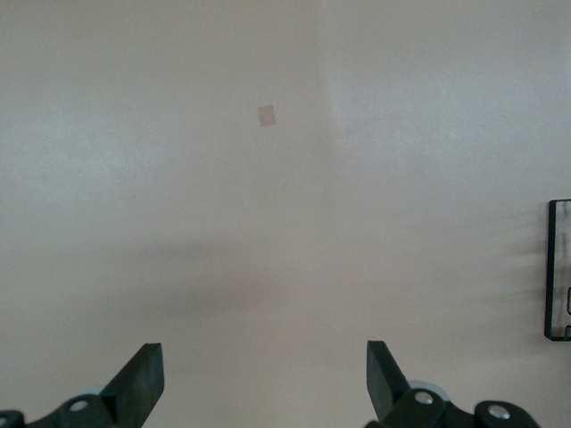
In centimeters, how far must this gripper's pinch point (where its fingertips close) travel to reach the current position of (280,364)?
46.2

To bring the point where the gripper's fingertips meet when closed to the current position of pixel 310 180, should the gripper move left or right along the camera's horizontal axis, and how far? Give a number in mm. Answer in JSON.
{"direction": "right", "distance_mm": 46}

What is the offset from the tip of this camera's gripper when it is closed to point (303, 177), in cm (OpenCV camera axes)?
(3.5, -12.5, 38.2)

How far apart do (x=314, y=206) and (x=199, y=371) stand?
347 mm

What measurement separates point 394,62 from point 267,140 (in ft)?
0.740

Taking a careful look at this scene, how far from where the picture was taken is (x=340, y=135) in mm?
536

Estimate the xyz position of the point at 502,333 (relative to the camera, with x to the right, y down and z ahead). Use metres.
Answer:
(0.352, 0.189, 0.562)

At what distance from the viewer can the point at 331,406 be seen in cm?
59.2

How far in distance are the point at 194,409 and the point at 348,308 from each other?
32.6 cm

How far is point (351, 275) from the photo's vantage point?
0.562 meters

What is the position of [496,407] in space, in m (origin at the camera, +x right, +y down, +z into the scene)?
(0.059, 0.053, 0.097)

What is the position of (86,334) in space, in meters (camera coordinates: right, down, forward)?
(-0.352, 0.204, 0.596)

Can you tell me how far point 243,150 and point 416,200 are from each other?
0.930ft

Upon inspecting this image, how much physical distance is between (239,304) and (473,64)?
20.58 inches

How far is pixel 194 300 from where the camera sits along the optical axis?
579 mm

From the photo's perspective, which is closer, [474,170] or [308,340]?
[474,170]

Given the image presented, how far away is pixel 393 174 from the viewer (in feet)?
1.770

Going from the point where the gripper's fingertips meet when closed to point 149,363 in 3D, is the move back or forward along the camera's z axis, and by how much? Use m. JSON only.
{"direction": "back", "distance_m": 0.028}

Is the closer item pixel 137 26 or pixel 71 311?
pixel 137 26

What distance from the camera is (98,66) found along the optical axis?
0.539 metres

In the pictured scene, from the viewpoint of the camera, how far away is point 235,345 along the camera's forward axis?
58.6 centimetres

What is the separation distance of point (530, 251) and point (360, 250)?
10.56 inches

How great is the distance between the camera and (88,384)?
23.91 inches

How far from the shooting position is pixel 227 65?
1.740 ft

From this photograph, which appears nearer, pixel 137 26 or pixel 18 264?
pixel 137 26
